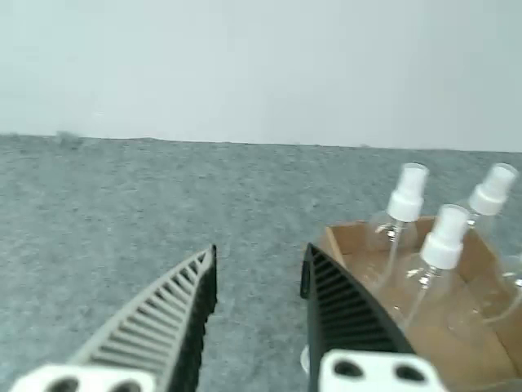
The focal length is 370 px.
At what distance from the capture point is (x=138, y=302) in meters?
0.10

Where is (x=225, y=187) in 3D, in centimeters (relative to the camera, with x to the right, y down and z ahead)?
(-3.1, -0.6, 40.4)

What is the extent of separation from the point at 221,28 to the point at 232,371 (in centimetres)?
33.5

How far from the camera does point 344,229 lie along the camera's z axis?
0.34m

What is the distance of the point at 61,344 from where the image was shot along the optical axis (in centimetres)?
27.0

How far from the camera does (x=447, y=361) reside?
303 millimetres

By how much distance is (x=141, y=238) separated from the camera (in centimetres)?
34.6

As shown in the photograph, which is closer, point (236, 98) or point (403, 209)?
point (403, 209)

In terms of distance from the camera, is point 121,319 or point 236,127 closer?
point 121,319

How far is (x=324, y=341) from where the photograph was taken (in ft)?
0.28

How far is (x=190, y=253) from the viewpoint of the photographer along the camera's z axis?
33.8 centimetres

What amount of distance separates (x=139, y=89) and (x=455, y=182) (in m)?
0.40

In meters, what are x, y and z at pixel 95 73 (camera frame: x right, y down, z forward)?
(-0.182, -0.138, 0.427)

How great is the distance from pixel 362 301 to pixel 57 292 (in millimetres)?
282

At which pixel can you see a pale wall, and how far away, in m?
(261, 65), 0.429 m

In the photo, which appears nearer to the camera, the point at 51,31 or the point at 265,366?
the point at 265,366

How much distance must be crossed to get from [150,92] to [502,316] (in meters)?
0.42

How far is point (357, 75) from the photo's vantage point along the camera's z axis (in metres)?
0.44
